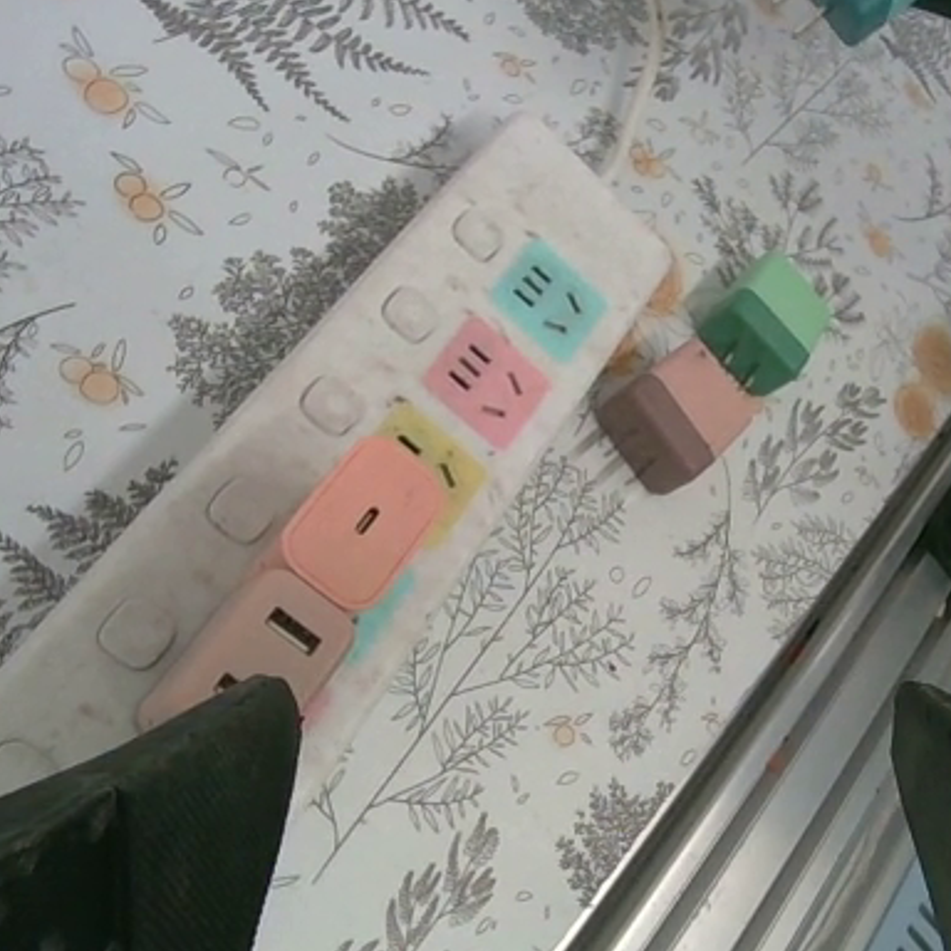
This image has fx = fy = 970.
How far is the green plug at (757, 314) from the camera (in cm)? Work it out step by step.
Physical size ≈ 4.3 cm
Opposite edges: (730, 287), (805, 362)
Size in pixels = √((805 − 730)² + (362 − 287)²) = 106 px
Distance from the camera = focal length × physical size / size in pixels = 970 × 4.3 / 106 = 39.3 cm
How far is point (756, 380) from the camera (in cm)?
40.2
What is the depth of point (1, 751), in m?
0.215
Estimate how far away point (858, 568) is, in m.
0.425
